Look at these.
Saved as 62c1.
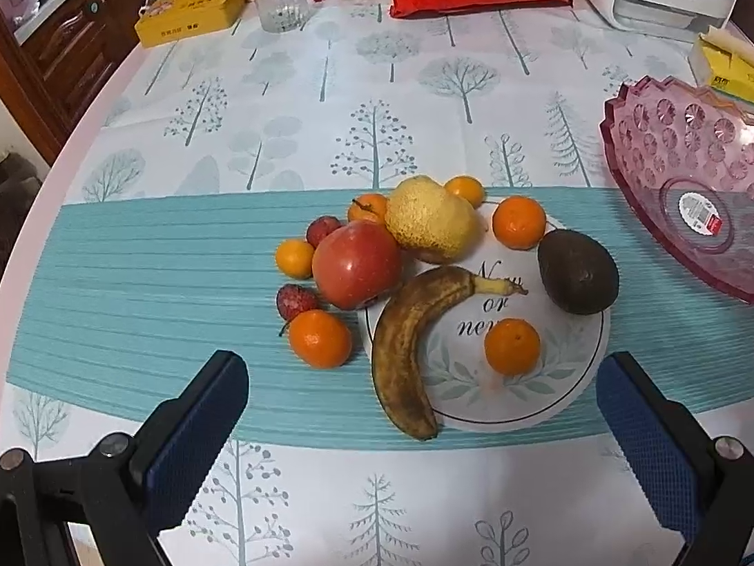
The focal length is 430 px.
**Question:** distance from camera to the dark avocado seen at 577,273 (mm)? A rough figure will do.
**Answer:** 291mm

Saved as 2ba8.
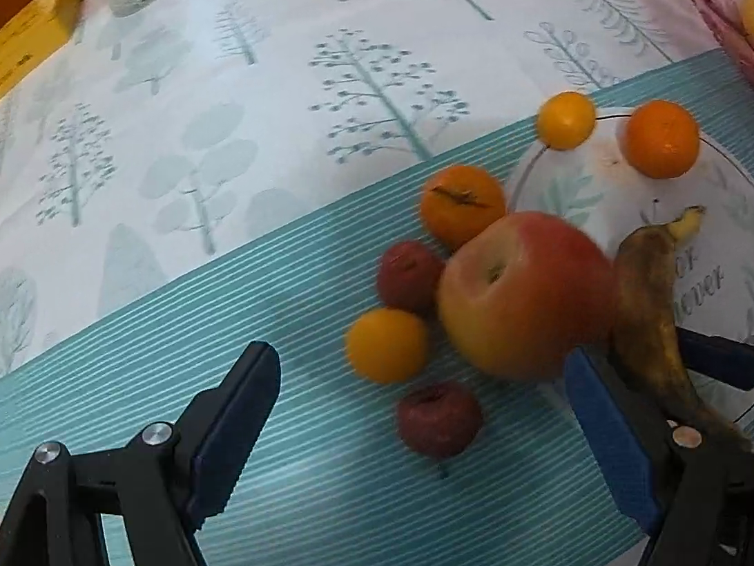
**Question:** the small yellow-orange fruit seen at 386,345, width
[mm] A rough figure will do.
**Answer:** 34mm

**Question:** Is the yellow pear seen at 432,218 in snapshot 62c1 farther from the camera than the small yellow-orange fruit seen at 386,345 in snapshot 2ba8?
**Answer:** Yep

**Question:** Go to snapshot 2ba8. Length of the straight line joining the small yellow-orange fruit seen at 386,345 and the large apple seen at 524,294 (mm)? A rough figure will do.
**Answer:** 59mm

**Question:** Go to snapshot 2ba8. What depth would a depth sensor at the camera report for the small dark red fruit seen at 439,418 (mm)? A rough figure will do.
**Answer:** 151mm

